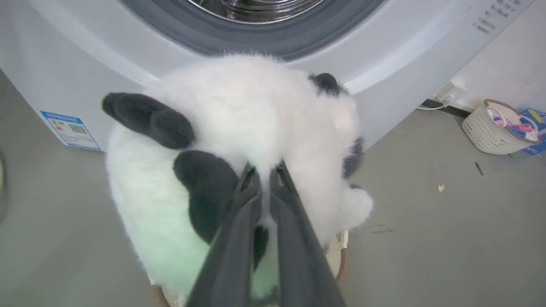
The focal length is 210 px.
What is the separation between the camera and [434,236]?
602 mm

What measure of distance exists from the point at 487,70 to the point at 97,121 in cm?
137.8

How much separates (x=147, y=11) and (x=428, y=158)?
3.211ft

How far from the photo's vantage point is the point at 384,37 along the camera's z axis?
24.6cm

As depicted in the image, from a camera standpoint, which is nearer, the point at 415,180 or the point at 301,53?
the point at 301,53

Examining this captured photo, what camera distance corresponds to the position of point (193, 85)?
115mm

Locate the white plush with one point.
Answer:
(265, 170)

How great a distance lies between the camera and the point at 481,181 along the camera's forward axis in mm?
817

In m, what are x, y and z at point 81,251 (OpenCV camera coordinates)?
(-0.343, 0.190, 0.373)

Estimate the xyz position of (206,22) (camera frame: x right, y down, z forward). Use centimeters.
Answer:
(-8.7, -17.8, 28.9)

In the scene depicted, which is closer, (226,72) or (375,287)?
(226,72)

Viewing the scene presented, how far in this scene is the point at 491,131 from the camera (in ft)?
2.89

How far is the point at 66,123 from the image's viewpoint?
0.37 meters

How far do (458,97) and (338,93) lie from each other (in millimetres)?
1134

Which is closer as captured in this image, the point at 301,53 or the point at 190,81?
the point at 190,81

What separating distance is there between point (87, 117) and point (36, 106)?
8.3 centimetres

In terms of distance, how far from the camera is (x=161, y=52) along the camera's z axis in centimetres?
27.4

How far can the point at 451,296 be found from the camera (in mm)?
506
